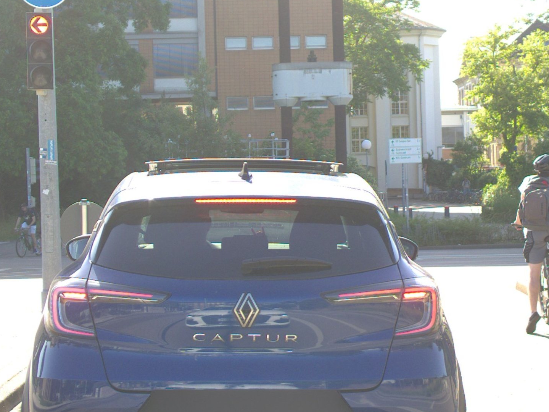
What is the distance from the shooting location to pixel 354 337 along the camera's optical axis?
4.91m

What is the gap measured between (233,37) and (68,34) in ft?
61.0

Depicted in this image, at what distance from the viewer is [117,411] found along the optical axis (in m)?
4.89

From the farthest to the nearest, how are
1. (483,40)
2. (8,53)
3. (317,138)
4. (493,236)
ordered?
(483,40) > (317,138) > (8,53) > (493,236)

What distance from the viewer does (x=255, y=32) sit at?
261 ft

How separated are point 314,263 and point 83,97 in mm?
48538

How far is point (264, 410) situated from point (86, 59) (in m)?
49.6

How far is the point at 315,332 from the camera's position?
4.87m

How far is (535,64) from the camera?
79.3 m

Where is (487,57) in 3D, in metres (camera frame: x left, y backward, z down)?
(-12.88, -78.80, -8.91)

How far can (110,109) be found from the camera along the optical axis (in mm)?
53226

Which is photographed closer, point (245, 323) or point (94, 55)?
point (245, 323)

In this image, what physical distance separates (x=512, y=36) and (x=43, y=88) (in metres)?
35.5

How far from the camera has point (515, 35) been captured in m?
70.5

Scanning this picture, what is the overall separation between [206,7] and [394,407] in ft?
249

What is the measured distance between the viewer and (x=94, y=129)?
52.8 meters

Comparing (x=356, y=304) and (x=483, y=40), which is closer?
(x=356, y=304)

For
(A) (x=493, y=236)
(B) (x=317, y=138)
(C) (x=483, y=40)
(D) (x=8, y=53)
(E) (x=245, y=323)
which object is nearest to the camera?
(E) (x=245, y=323)

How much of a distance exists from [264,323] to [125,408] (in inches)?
24.1

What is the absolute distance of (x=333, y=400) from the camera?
16.0 feet

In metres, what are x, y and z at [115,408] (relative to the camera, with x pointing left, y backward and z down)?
(0.59, -4.87, 0.75)

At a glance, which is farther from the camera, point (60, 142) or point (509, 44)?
point (509, 44)

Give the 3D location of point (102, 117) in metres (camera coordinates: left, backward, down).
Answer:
(6.95, -53.03, -3.55)
